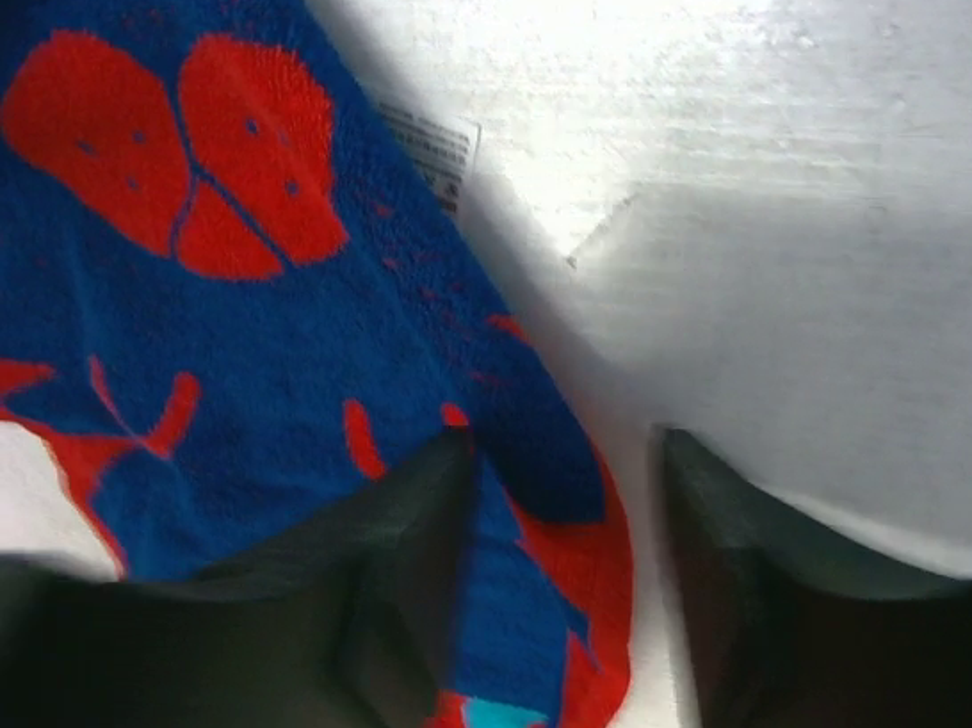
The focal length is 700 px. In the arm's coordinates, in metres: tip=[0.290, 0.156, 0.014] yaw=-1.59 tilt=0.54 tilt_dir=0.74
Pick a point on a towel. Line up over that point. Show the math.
Towel: pixel (246, 307)
Spot straight below the gripper: (556, 427)
Error right in the image ≈ -0.083 m
Error up in the image ≈ 0.013 m
Image right, in the arm's axes = (cos(yaw), sin(yaw)) = (cos(-1.59), sin(-1.59)) = (-0.019, -1.000)
Image up, in the arm's axes = (-sin(yaw), cos(yaw)) = (1.000, -0.019)
Move = error right · image right + error up · image up = -0.083 · (-0.019, -1.000) + 0.013 · (1.000, -0.019) = (0.015, 0.083) m
Target = tip + move = (0.290, 0.156) + (0.015, 0.083) = (0.305, 0.239) m
Length of the move = √(0.015² + 0.083²) = 0.084 m
Lined up to begin with (within 0.02 m)? 0.084 ≥ 0.02, so no
